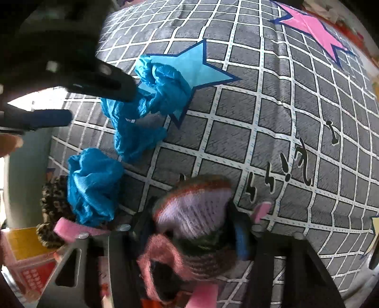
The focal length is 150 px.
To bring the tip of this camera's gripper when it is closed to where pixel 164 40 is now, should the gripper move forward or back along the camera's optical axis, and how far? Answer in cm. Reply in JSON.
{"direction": "forward", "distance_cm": 3.1}

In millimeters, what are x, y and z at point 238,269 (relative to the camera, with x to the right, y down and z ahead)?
(48, 108, 112)

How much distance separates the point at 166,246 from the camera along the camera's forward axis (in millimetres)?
99

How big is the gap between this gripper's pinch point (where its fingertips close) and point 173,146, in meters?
0.055

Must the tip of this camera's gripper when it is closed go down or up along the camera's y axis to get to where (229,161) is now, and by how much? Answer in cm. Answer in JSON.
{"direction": "up", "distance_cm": 3.7}

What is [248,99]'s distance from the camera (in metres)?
0.130

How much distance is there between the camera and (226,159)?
128 mm

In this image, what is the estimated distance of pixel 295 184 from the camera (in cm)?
11.2

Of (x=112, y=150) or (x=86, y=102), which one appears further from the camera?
(x=86, y=102)

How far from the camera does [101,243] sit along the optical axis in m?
0.063

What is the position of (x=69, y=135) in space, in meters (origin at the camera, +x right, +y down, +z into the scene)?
(-0.197, -0.042, 0.173)

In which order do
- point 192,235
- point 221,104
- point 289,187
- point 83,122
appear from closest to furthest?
point 192,235
point 289,187
point 221,104
point 83,122

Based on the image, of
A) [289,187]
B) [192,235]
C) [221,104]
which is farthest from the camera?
[221,104]

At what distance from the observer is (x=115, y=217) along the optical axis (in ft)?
0.463

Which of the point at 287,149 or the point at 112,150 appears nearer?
the point at 287,149

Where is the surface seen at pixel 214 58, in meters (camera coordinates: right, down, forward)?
(0.029, -0.124, 0.143)

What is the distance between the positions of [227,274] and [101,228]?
14.0 centimetres

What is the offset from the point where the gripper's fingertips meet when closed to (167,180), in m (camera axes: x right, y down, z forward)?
(-0.023, -0.020, 0.006)

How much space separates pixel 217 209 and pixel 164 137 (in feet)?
0.281

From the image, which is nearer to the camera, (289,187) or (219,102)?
(289,187)

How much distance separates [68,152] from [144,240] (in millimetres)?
201

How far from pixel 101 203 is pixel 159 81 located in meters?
0.112

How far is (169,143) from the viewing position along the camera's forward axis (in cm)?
14.0

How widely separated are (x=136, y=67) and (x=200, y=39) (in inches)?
4.15

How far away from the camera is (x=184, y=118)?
0.141m

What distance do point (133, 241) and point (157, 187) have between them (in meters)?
0.071

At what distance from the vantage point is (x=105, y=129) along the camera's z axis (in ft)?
0.518
